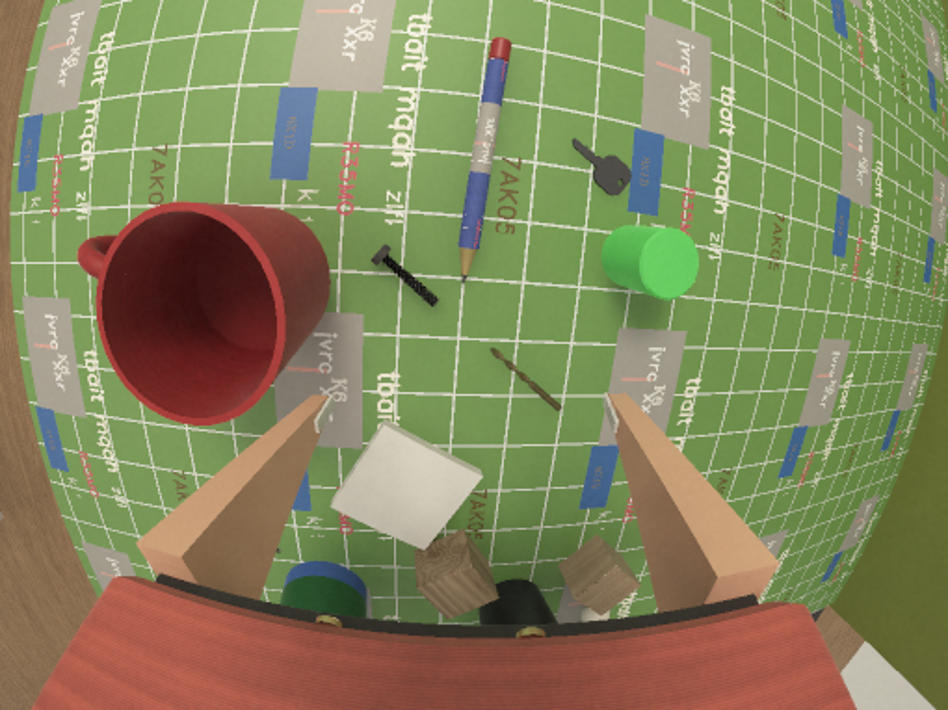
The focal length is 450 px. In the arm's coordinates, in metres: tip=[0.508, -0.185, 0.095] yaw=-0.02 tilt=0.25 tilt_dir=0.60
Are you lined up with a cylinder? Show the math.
Cylinder: at (651, 261)
Spot straight below the gripper: (444, 337)
Gap right in the picture ≈ 0.095 m
Gap up in the picture ≈ 0.043 m
Picture right, in the arm's axes = (cos(yaw), sin(yaw)) = (cos(-0.02), sin(-0.02)) = (1.000, -0.020)
Picture up, in the arm's axes = (-sin(yaw), cos(yaw)) = (0.020, 1.000)
Move = gap right · picture right + gap up · picture up = 0.095 · (1.000, -0.020) + 0.043 · (0.020, 1.000) = (0.096, 0.041) m
New position = tip + move = (0.508, -0.185) + (0.096, 0.041) = (0.604, -0.144) m
Distance to move = √(0.096² + 0.041²) = 0.104 m
Lined up (within 0.02 m)? 0.104 ≥ 0.02, so no
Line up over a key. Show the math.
Key: at (606, 170)
Spot straight below the gripper: (444, 337)
Gap right in the picture ≈ 0.092 m
Gap up in the picture ≈ 0.090 m
Picture right, in the arm's axes = (cos(yaw), sin(yaw)) = (cos(-0.02), sin(-0.02)) = (1.000, -0.020)
Picture up, in the arm's axes = (-sin(yaw), cos(yaw)) = (0.020, 1.000)
Move = gap right · picture right + gap up · picture up = 0.092 · (1.000, -0.020) + 0.090 · (0.020, 1.000) = (0.094, 0.088) m
New position = tip + move = (0.508, -0.185) + (0.094, 0.088) = (0.602, -0.097) m
Distance to move = √(0.094² + 0.088²) = 0.129 m
Lined up before the move (within 0.02 m)? 0.129 ≥ 0.02, so no
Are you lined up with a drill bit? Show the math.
Drill bit: at (525, 378)
Spot straight below the gripper: (444, 337)
Gap right in the picture ≈ 0.045 m
Gap up in the picture ≈ -0.026 m
Picture right, in the arm's axes = (cos(yaw), sin(yaw)) = (cos(-0.02), sin(-0.02)) = (1.000, -0.020)
Picture up, in the arm's axes = (-sin(yaw), cos(yaw)) = (0.020, 1.000)
Move = gap right · picture right + gap up · picture up = 0.045 · (1.000, -0.020) + (-0.026) · (0.020, 1.000) = (0.044, -0.027) m
New position = tip + move = (0.508, -0.185) + (0.044, -0.027) = (0.552, -0.212) m
Distance to move = √(0.044² + (-0.027)²) = 0.052 m
Lined up (within 0.02 m)? 0.052 ≥ 0.02, so no
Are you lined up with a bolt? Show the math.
Bolt: at (404, 276)
Spot straight below the gripper: (444, 337)
Gap right in the picture ≈ -0.020 m
Gap up in the picture ≈ 0.036 m
Picture right, in the arm's axes = (cos(yaw), sin(yaw)) = (cos(-0.02), sin(-0.02)) = (1.000, -0.020)
Picture up, in the arm's axes = (-sin(yaw), cos(yaw)) = (0.020, 1.000)
Move = gap right · picture right + gap up · picture up = -0.020 · (1.000, -0.020) + 0.036 · (0.020, 1.000) = (-0.019, 0.036) m
New position = tip + move = (0.508, -0.185) + (-0.019, 0.036) = (0.489, -0.149) m
Distance to move = √((-0.019)² + 0.036²) = 0.041 m
Lined up (within 0.02 m)? 0.041 ≥ 0.02, so no
